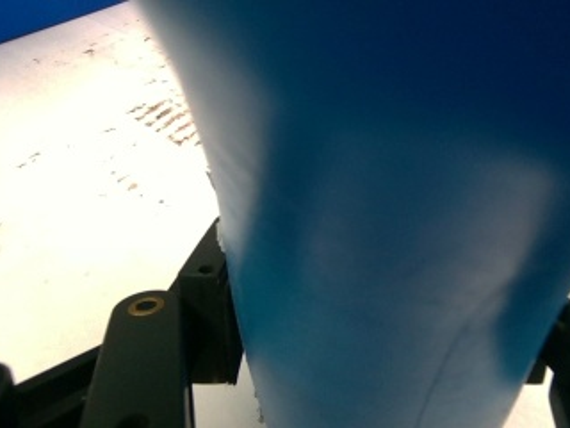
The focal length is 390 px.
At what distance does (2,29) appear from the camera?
1.195 ft

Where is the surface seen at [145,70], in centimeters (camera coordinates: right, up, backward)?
(-11.0, 11.4, -31.5)

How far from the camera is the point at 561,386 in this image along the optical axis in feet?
0.215

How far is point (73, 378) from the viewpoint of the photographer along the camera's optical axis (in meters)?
0.068

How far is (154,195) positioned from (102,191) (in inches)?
1.19

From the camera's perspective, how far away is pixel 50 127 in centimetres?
26.8

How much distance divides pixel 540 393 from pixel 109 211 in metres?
0.205

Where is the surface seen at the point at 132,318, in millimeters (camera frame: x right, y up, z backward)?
(-27, -18, -70)

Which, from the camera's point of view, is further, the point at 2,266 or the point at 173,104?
the point at 173,104

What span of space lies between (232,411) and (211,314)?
0.075 meters

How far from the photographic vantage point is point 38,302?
6.84 inches

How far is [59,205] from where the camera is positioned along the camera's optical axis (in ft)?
0.705

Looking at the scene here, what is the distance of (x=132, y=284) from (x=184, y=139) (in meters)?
0.105

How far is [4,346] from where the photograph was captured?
16.1 centimetres

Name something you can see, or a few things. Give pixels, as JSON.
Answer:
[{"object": "blue bottle", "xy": [417, 222]}]

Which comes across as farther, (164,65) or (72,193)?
(164,65)

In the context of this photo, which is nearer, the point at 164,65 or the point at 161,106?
the point at 161,106

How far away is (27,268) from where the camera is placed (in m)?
0.188
